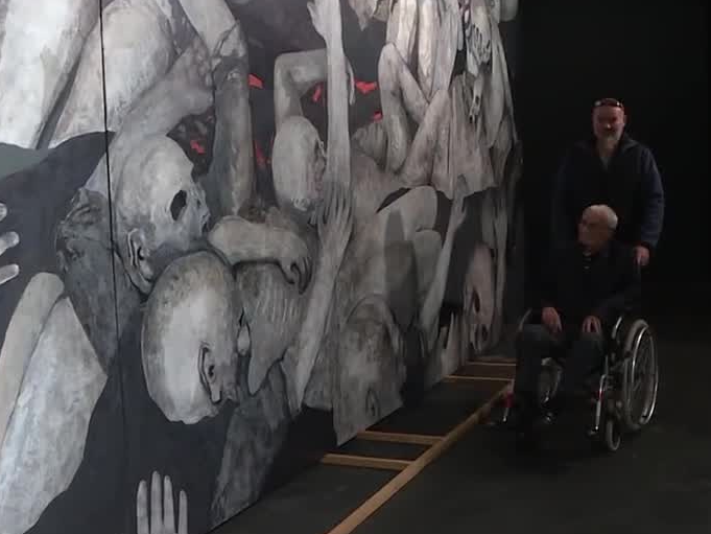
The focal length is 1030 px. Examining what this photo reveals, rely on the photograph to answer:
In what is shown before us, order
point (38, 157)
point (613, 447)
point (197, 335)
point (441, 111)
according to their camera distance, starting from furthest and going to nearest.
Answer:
point (441, 111), point (613, 447), point (197, 335), point (38, 157)

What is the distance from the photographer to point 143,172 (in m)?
2.80

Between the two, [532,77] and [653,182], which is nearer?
[653,182]

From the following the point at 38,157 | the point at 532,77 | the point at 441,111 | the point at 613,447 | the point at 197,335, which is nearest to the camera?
the point at 38,157

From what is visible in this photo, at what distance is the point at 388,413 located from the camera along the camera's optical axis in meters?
4.58

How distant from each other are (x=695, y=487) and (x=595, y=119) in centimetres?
168

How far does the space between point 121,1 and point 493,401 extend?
8.65 ft

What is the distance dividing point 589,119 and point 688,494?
5.41 meters

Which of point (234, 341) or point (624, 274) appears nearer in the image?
point (234, 341)

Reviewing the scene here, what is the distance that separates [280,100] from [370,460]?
1.39 m

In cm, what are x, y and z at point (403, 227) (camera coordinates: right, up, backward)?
(22, 18, -468)

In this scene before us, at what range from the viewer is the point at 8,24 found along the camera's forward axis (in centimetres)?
232

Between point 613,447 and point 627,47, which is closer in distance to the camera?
point 613,447

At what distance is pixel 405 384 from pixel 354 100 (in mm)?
1372

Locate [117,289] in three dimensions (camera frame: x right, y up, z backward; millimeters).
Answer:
(-629, -61, -2717)

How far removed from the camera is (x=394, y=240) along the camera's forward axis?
4566 mm

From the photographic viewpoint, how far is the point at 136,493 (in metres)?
2.80

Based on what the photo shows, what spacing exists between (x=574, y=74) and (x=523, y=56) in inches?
17.6

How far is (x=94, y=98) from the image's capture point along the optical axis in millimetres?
2588

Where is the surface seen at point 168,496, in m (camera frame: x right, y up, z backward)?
(-0.54, -0.66, -2.95)

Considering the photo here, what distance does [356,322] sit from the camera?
4194mm

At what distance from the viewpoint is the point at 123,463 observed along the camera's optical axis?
9.00 ft

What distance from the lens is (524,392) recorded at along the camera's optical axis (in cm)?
399
